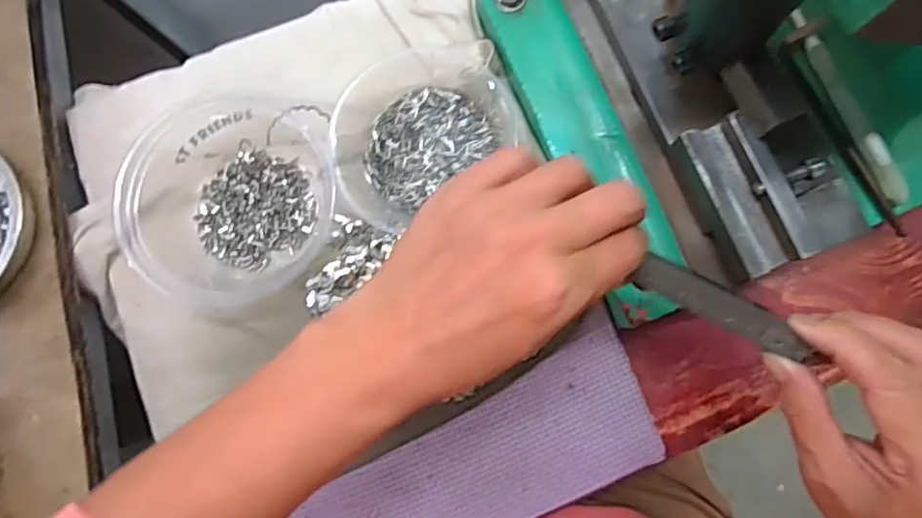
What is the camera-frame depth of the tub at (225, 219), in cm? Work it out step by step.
Edge pixels: (112, 205), (335, 205)
Real size across the line of sight ≈ 15.3 cm
Size in the image = 335 - 112 = 223 px
Focal length ≈ 570 px
Depth = focal length · real size / size in the image = 570 · 15.3 / 223 = 39.1 cm
